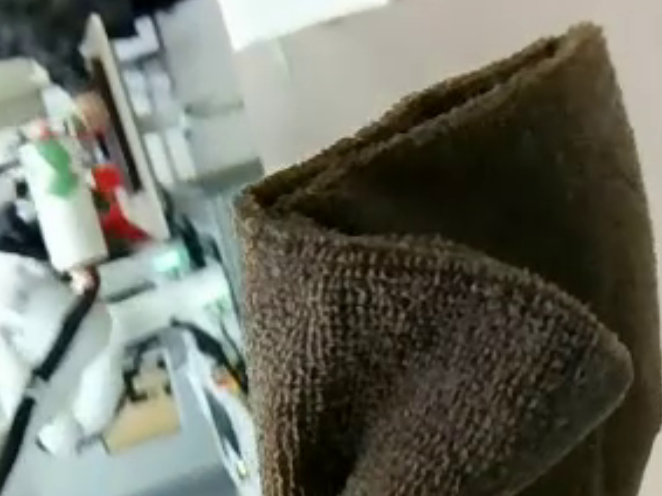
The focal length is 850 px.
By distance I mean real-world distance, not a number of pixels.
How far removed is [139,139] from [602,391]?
2.067 metres

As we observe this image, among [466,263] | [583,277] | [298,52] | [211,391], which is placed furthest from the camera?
[211,391]

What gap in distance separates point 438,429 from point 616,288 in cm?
4.3

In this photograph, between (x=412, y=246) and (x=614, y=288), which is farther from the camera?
(x=614, y=288)

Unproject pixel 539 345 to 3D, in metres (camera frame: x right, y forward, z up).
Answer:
(0.028, 0.112, -0.012)

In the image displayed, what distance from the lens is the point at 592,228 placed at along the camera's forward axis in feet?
0.432

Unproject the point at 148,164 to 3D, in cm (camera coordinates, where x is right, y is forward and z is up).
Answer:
(-45.2, 210.3, 21.3)

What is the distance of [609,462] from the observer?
14.5cm

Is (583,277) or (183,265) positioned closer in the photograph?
(583,277)

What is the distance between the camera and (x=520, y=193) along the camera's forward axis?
0.126m

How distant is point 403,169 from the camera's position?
122 millimetres

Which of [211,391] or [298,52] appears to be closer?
[298,52]

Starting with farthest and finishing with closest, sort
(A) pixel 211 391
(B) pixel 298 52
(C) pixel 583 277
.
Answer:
(A) pixel 211 391 → (B) pixel 298 52 → (C) pixel 583 277

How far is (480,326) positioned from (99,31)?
6.886 ft

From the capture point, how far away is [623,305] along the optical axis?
139 millimetres

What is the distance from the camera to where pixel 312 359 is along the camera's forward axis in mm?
119

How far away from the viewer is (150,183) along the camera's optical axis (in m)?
2.101

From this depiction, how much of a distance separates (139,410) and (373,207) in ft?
10.199

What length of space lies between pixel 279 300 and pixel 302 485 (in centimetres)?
2.8

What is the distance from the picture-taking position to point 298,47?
2.398ft

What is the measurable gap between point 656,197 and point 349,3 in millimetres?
240

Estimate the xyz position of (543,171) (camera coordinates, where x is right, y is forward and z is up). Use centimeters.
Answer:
(3.2, 12.6, 1.2)

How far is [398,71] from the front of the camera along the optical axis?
0.564 metres
